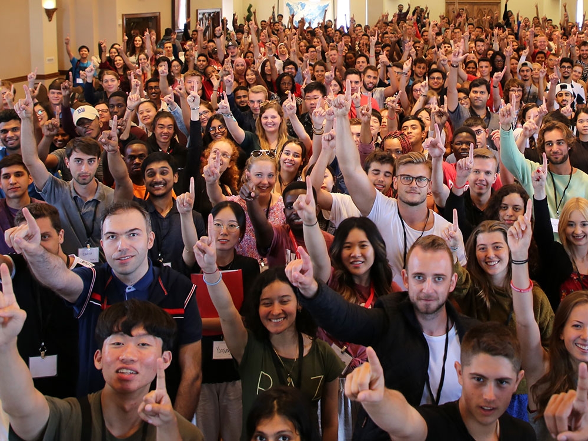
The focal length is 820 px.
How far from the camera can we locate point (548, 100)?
756cm

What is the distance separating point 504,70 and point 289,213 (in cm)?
533

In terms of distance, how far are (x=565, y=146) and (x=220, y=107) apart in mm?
2558

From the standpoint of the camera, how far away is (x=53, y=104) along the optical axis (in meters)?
7.58

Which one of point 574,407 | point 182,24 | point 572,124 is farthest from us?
point 182,24

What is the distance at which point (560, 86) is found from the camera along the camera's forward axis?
811cm

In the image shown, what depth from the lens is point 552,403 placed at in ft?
6.93

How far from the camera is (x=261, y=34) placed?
47.8 feet

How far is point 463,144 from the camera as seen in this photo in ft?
16.4

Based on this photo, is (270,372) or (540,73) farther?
(540,73)

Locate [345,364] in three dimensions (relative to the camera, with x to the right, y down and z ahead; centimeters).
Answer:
(20, 56, 317)

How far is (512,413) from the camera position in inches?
109

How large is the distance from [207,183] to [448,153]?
244cm

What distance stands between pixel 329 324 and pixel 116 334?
0.65m

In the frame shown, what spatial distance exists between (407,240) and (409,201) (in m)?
0.19

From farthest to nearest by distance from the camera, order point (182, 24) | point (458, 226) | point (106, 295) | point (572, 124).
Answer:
point (182, 24) → point (572, 124) → point (458, 226) → point (106, 295)

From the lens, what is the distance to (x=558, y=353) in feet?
8.82

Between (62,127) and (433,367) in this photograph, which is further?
(62,127)

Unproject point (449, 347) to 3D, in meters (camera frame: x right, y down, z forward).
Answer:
(0.52, 0.43, 2.71)

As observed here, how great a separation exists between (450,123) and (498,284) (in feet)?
12.5

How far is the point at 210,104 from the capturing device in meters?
6.90

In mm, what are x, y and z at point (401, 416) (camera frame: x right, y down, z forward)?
(276, 504, 2095)

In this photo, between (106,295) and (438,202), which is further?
(438,202)
